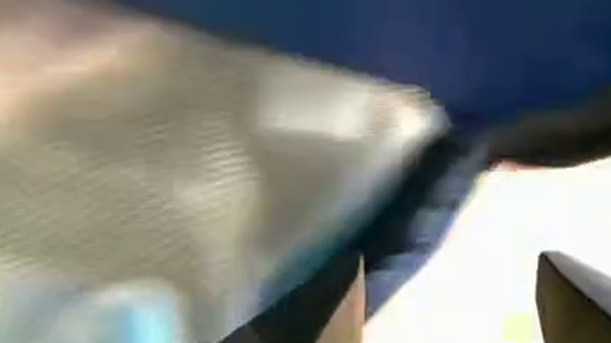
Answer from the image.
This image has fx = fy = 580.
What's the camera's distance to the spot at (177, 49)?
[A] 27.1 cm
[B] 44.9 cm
A
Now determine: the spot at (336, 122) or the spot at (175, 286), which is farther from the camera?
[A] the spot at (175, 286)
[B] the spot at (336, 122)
B
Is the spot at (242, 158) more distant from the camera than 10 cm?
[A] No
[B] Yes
B
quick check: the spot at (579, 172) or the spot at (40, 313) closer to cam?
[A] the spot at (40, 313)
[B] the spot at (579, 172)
A
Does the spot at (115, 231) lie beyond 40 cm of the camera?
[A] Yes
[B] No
B
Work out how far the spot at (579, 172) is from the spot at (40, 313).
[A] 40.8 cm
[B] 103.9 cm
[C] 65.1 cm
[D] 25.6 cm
D
